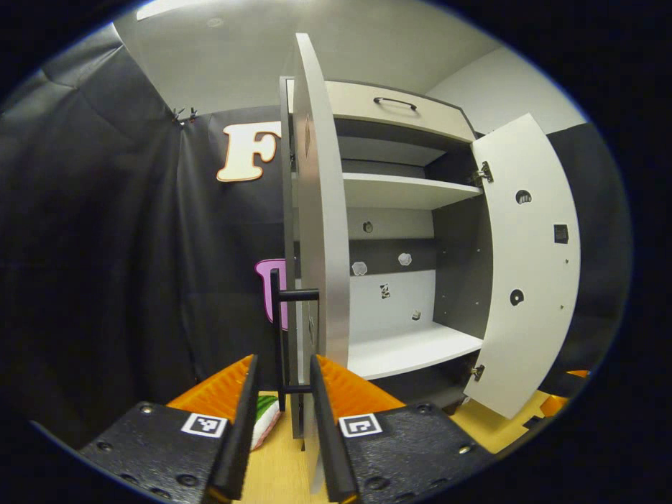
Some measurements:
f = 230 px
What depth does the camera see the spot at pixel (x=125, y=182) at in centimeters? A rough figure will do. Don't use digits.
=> Thirty-five centimetres
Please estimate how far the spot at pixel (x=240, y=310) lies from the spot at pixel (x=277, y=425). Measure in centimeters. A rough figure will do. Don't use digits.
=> Forty-five centimetres
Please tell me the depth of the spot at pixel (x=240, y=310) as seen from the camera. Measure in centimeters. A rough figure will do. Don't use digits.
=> Sixty-nine centimetres
